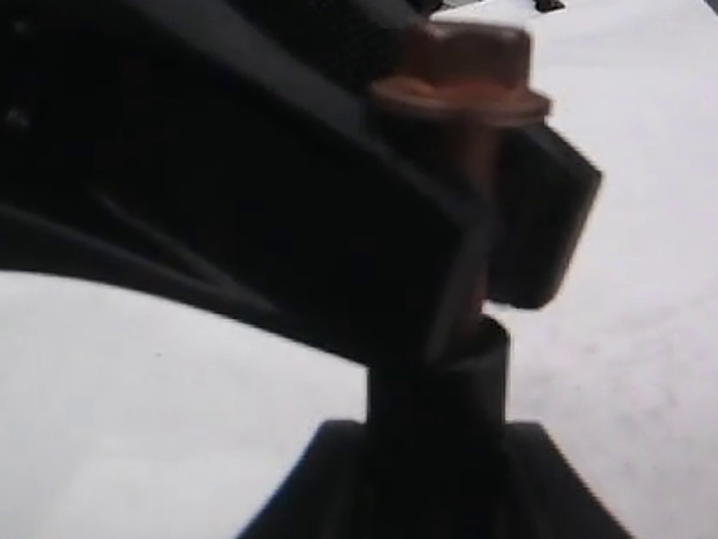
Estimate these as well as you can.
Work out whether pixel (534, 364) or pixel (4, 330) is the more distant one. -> pixel (4, 330)
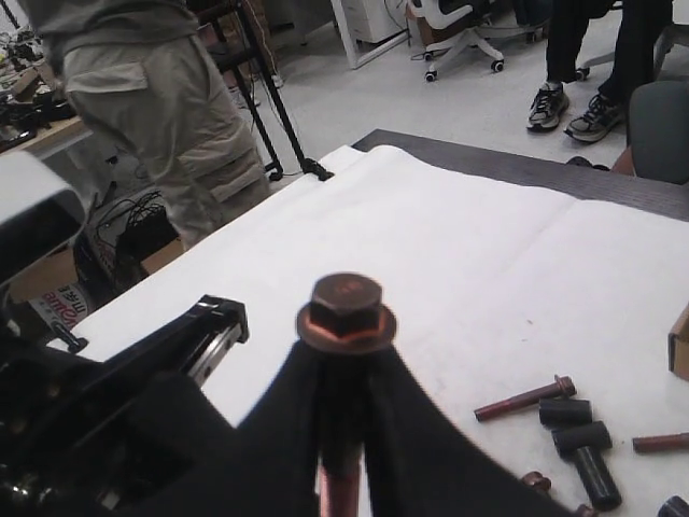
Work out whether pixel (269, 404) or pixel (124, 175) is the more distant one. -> pixel (124, 175)
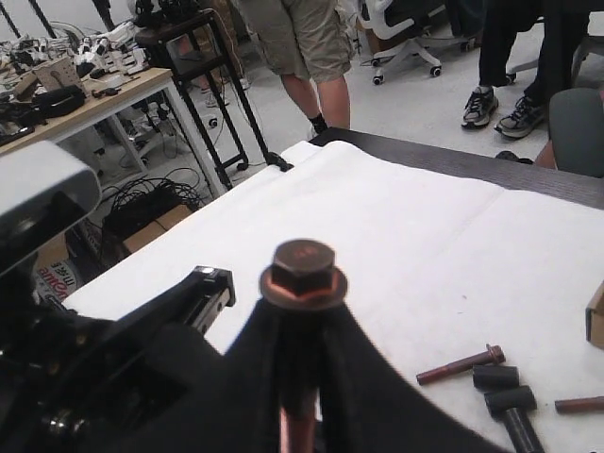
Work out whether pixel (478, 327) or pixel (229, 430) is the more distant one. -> pixel (478, 327)
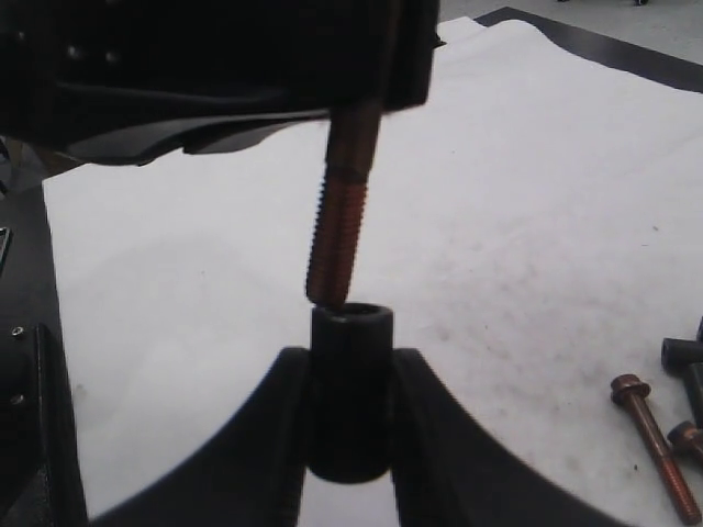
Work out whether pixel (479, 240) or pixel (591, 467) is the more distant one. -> pixel (479, 240)
